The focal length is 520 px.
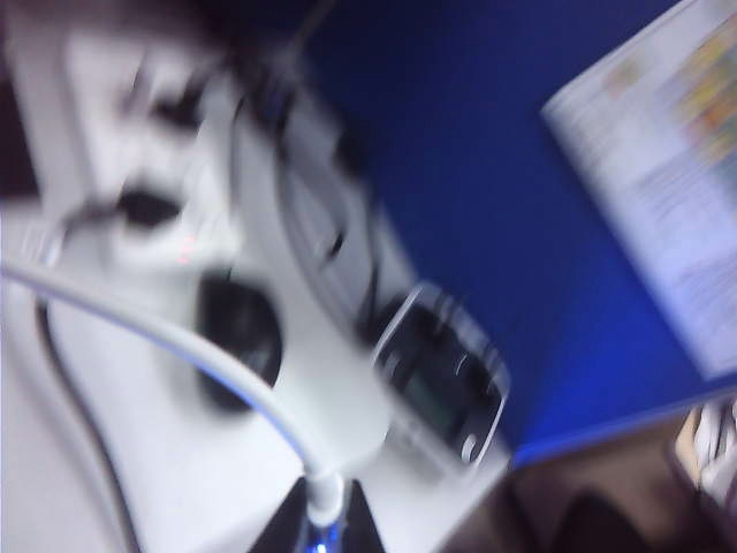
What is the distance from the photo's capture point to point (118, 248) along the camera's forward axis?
34.3 cm

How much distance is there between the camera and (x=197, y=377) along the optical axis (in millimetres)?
368

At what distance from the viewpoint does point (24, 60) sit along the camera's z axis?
0.387 metres

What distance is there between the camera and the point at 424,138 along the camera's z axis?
62.2 centimetres

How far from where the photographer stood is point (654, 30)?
17.50 inches

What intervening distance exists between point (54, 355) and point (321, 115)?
1.599 ft

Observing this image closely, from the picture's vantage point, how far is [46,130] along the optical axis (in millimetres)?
375

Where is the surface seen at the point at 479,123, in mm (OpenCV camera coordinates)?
(111, -169, 572)

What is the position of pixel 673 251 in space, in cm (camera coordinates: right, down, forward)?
(27.0, -2.4, 48.2)

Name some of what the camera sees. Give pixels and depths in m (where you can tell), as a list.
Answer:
- Type-C charging cable (174, 334)
- worktop (174, 485): 0.329 m

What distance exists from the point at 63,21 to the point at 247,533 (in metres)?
0.424

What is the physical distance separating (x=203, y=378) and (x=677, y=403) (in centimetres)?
44.4

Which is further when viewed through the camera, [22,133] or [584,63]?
[584,63]

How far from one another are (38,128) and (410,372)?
0.373 metres

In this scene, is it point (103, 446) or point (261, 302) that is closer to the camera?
point (103, 446)

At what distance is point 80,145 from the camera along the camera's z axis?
0.385 meters

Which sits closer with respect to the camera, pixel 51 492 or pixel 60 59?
pixel 51 492

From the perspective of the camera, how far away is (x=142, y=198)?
1.148 feet
